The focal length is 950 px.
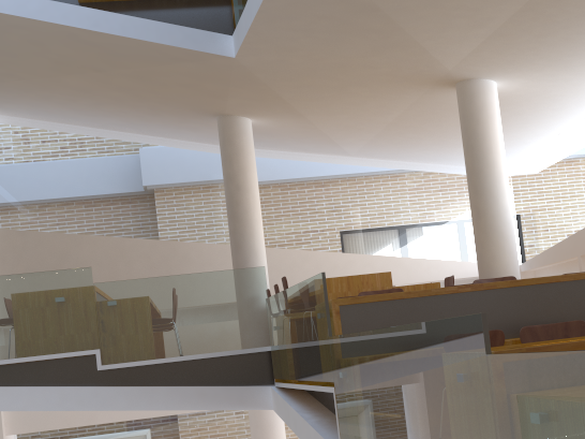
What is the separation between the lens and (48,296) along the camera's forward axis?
8.90 metres

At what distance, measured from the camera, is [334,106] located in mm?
11194

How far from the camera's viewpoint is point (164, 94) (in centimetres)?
1135

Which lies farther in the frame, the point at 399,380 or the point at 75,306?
the point at 75,306

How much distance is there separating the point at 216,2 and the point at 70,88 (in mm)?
2714

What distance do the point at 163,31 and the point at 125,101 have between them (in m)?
2.70

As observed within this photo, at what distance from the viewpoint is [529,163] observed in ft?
44.7

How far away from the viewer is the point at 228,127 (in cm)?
1198

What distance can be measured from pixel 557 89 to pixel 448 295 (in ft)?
14.4

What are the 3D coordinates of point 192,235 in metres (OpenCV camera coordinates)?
(-1.44, 0.24, 13.84)

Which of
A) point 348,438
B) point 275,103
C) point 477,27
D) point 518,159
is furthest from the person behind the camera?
point 518,159

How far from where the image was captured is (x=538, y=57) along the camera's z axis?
9.11 metres

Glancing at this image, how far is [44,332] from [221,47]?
3185 mm

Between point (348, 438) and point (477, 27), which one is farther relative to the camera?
point (477, 27)

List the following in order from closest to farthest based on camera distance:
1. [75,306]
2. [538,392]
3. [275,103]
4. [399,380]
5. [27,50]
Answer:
[538,392]
[399,380]
[75,306]
[27,50]
[275,103]

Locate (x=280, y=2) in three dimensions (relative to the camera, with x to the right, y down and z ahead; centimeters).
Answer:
(-9, -171, 770)

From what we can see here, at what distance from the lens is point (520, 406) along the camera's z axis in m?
3.47

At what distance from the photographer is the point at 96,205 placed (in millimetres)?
13762

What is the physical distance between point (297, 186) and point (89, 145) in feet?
9.91

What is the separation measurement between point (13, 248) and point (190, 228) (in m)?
2.43

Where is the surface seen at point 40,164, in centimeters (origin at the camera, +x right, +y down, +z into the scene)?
(-355, -76, 1377)

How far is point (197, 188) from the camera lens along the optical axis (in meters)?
13.9

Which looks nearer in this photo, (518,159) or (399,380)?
(399,380)
